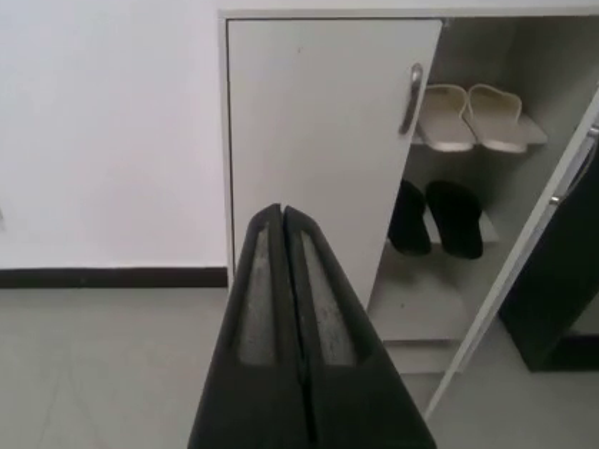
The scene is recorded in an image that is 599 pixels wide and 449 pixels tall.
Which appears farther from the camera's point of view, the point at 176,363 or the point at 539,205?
the point at 176,363

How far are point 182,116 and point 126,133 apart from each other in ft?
0.449

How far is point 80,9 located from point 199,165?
0.403 meters

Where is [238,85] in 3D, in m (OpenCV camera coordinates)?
(-0.087, -0.193, 0.651)

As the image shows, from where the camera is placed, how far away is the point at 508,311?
4.386 ft

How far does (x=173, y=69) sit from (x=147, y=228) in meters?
0.442

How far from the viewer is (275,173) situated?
76.0 centimetres

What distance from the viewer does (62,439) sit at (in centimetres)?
100.7

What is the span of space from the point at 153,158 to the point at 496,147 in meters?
0.713

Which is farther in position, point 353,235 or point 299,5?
point 353,235

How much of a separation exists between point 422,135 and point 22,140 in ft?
2.813

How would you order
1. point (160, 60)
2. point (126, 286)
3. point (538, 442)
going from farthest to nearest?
point (126, 286) > point (538, 442) > point (160, 60)

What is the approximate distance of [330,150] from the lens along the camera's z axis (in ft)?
2.442

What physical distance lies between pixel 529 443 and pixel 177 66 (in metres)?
1.158

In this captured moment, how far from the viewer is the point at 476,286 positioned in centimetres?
112.3

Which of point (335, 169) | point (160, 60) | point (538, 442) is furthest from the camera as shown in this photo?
point (538, 442)

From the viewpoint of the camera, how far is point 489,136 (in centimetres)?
83.6

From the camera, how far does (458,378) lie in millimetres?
1231

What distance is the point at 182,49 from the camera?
0.929 meters

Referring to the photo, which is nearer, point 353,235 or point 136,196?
point 353,235

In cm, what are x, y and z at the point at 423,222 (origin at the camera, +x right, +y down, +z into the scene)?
(26.5, -0.4, 106.1)

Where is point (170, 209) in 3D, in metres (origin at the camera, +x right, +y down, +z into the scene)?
(-0.333, -0.039, 1.176)

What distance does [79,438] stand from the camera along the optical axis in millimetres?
1014
